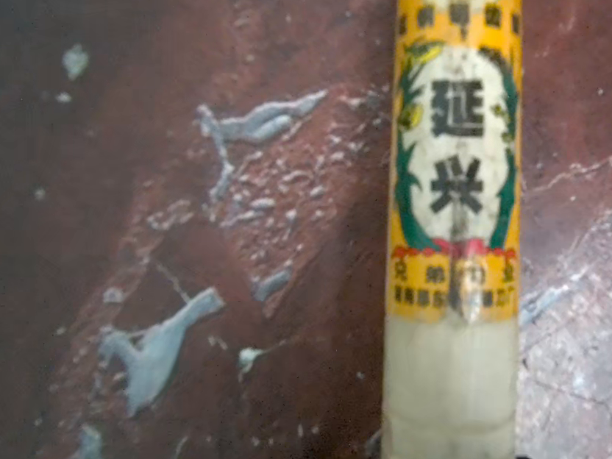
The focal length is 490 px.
[INFO] the labelled sickle located at (457, 126) depth: 3 inches.
[INFO] farther item, pixel (346, 417) vs pixel (424, 386): Pixel (346, 417).
[INFO] more remote of pixel (169, 357) and pixel (480, 37): Pixel (169, 357).
[INFO] estimated depth of pixel (418, 346): 3 inches.
[INFO] pixel (223, 6) distance to camera: 4 inches.
[INFO] distance from camera to pixel (186, 312): 4 inches.
